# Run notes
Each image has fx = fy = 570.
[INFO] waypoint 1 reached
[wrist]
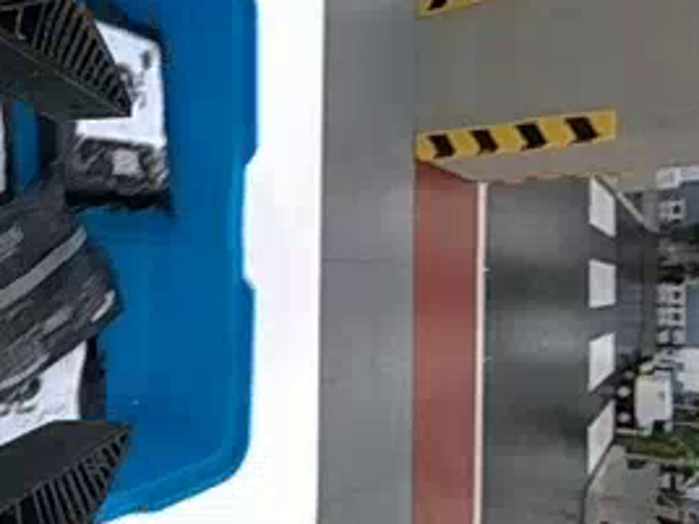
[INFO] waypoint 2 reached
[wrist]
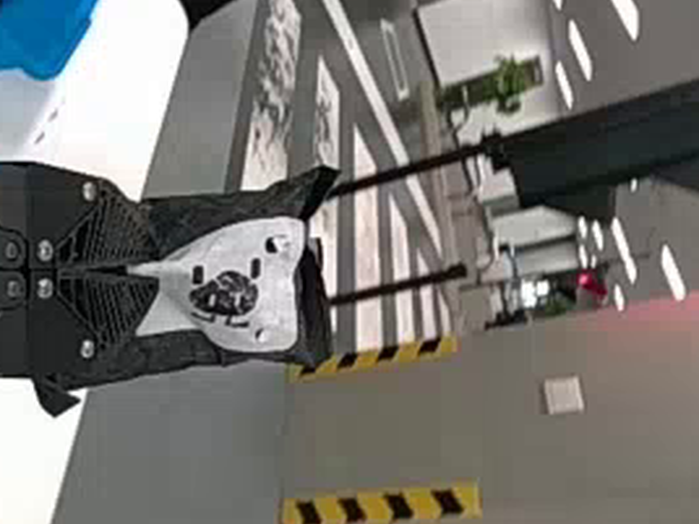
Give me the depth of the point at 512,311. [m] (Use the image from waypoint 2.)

Roughly 9.09 m from the viewpoint.

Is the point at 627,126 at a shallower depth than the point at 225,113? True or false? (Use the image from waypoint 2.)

true

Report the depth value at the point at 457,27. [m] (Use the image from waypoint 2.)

It's roughly 9.68 m from the lens.

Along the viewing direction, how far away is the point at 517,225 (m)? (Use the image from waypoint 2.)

The point at 517,225 sits about 10.42 m away.

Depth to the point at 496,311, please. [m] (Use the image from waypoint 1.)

Its depth is about 3.60 m.

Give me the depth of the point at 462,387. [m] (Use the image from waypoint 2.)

Somewhere near 2.29 m.

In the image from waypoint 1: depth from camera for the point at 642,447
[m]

Approximately 7.85 m.

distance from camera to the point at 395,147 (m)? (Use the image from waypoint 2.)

Roughly 6.38 m.

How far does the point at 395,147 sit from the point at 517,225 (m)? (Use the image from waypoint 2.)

They're about 4.82 m apart.

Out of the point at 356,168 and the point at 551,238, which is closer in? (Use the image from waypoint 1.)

The point at 356,168 is in front.

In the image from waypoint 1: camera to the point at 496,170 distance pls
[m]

Depth: 2.72 m.

